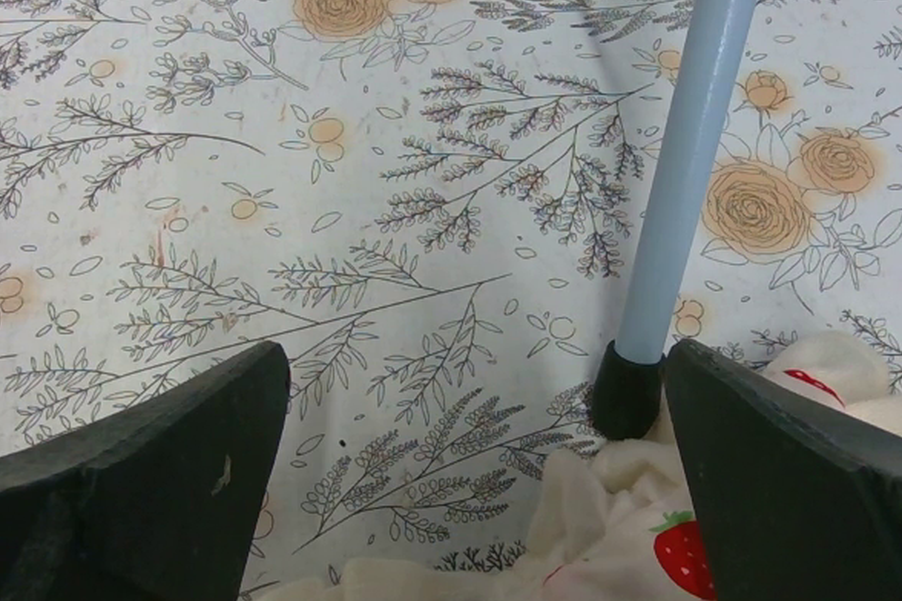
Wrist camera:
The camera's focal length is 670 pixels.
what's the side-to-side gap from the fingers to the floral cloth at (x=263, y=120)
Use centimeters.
Left: 8.0 cm
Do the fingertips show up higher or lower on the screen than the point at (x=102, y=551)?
Higher
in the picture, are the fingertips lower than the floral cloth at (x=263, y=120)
Yes
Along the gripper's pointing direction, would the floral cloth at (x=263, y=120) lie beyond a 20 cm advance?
No
